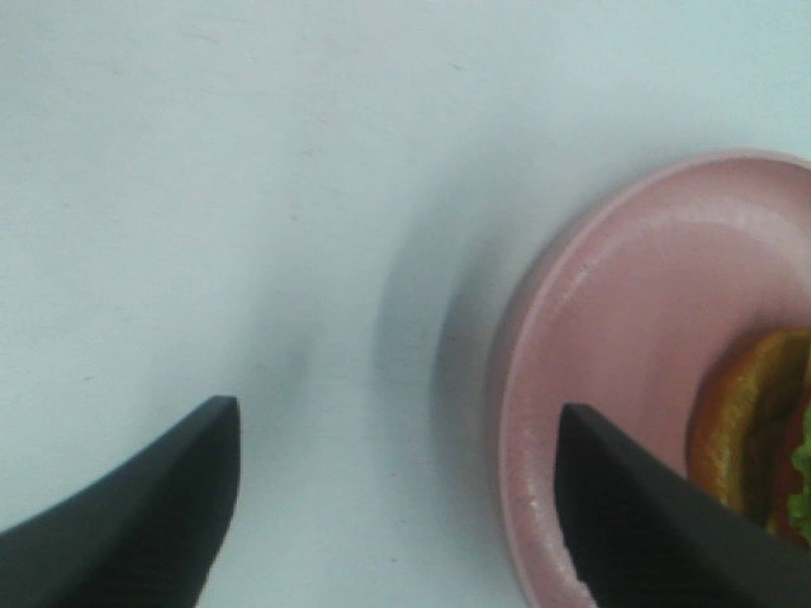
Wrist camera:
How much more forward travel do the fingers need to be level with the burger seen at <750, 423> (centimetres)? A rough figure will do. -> Roughly 9 centimeters.
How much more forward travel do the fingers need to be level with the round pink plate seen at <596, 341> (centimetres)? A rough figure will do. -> Roughly 10 centimeters.
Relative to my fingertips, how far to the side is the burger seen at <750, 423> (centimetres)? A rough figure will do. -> For the burger seen at <750, 423>: 12 centimeters to the right.
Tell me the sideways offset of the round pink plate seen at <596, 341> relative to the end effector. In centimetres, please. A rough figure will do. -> About 7 centimeters to the right, I think.
